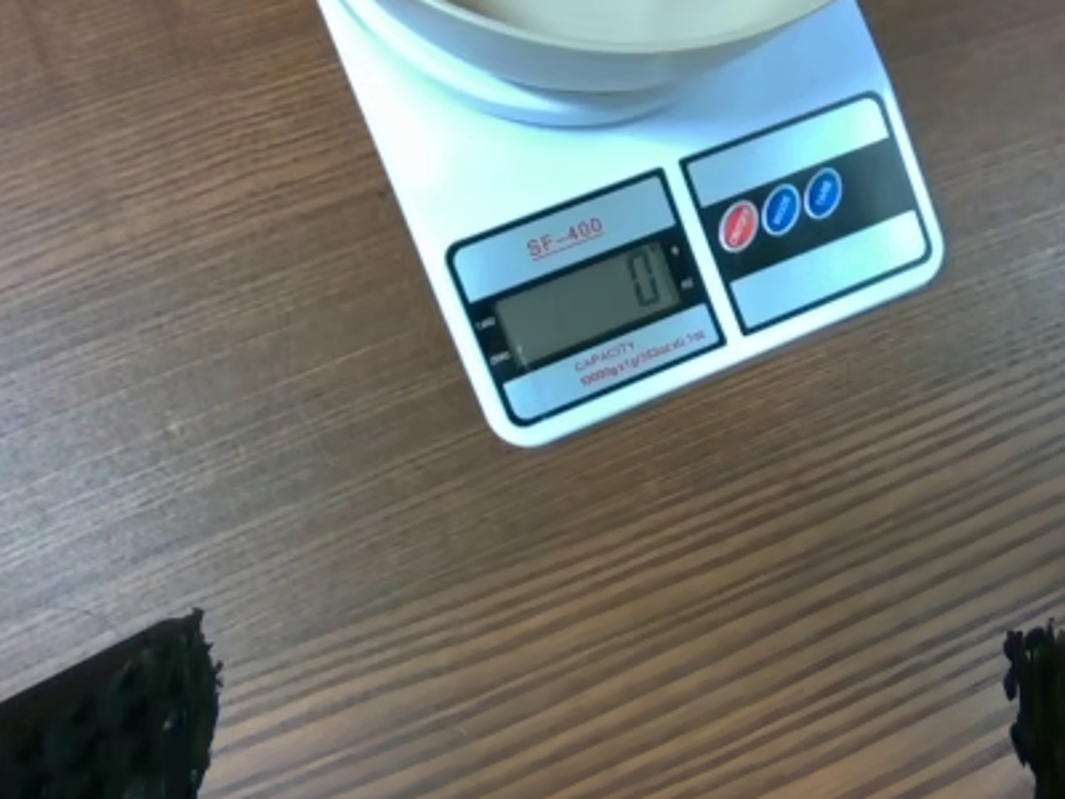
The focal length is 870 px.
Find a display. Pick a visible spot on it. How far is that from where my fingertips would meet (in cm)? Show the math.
Where the fingertips would meet: at (628, 672), depth: about 9.5 cm
Display: at (613, 294), depth: about 25.1 cm
Ahead = object depth - fingertip depth = 25.1 - 9.5 = 15.6 cm
Right of the fingertips: about -0.6 cm
Down from the fingertips: about -5.5 cm
Total distance = sqrt(ahead^2 + right^2 + down^2) = sqrt(15.6^2 + (-0.6)^2 + (-5.5)^2) = 16.6 cm
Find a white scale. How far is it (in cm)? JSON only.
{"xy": [648, 243], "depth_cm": 25.2}
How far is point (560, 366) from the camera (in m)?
0.249
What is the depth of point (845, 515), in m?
0.278
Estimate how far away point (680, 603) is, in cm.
26.7
